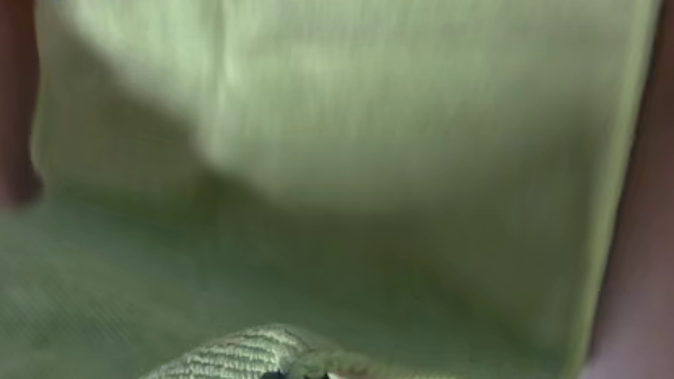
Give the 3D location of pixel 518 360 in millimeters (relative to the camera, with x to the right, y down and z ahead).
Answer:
(59, 56, 175)

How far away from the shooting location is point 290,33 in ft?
0.689

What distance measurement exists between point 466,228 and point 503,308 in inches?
1.14

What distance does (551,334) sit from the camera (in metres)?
0.172

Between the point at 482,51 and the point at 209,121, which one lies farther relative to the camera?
the point at 209,121

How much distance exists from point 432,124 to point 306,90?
0.173 ft

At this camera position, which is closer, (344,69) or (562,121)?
(562,121)

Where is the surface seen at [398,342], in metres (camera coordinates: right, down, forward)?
(0.021, 0.055, 0.188)

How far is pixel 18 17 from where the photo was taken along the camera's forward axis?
318mm

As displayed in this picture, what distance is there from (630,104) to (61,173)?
278 mm

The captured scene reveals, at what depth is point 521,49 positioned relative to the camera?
16.9 cm

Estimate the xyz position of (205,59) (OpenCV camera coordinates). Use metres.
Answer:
(-0.058, -0.057, 0.232)

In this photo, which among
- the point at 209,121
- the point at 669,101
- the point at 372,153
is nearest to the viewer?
the point at 669,101

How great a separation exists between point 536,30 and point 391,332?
0.111m

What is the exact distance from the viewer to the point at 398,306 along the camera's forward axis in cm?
19.7

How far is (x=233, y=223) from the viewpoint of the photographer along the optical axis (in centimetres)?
23.4

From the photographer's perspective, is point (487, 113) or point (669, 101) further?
point (487, 113)

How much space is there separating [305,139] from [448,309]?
3.33 inches

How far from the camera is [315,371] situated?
0.293ft

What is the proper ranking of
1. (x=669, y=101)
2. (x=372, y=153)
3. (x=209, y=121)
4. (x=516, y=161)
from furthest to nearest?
1. (x=209, y=121)
2. (x=372, y=153)
3. (x=516, y=161)
4. (x=669, y=101)

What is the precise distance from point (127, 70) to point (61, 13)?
0.224 feet

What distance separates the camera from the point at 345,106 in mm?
201

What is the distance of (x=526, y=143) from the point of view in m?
0.171
